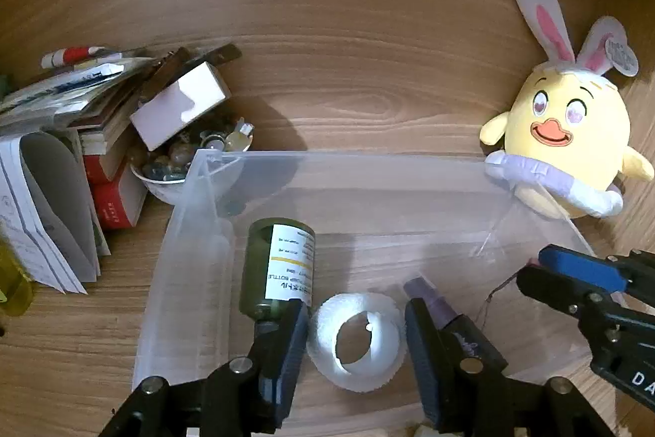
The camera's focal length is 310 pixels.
Quick one: depth of the yellow chick plush seen at (564,129)? Roughly is fine. Write numbers in words.
twenty-four centimetres

In the real world, how wide is the dark green bottle seen at (278,257)? Roughly is fine. Write numbers in words.
four centimetres

Estimate depth: the dark green bottle seen at (278,257). Roughly is fine. Write numbers in words.
fifteen centimetres

Estimate depth: the white tape roll seen at (373,370). Roughly is fine. Write numbers in words.
eleven centimetres

length the dark green bottle seen at (278,257) please
Roughly is fine. Write numbers in words.
six centimetres

